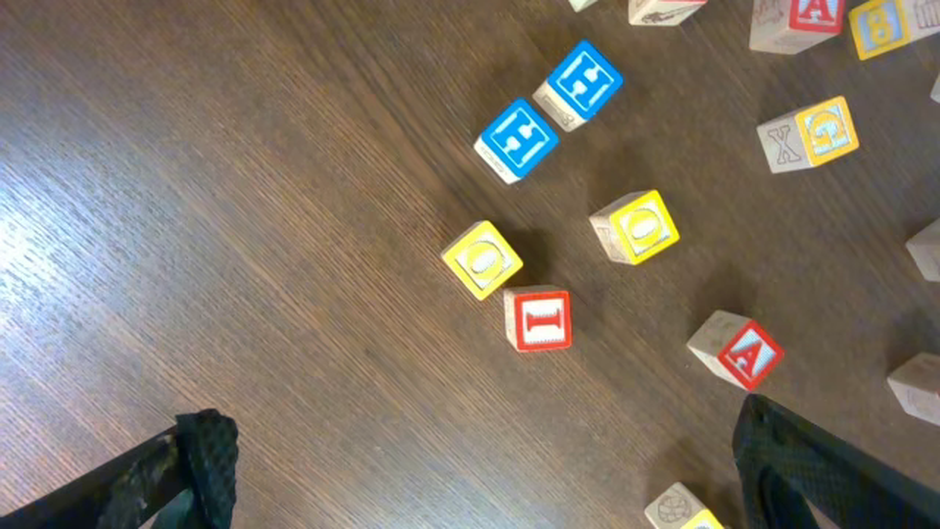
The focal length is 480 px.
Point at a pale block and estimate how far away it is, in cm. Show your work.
Position in the image: (915, 376)
Endpoints: (914, 357), (914, 416)
Apparent size = 416 - 357 = 59 px
Real size ~ 3.7 cm
Depth = focal length * real size / apparent size = 480 * 3.7 / 59 = 30.1 cm
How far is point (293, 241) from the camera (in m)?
0.263
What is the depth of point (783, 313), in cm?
29.7
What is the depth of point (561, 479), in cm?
29.0
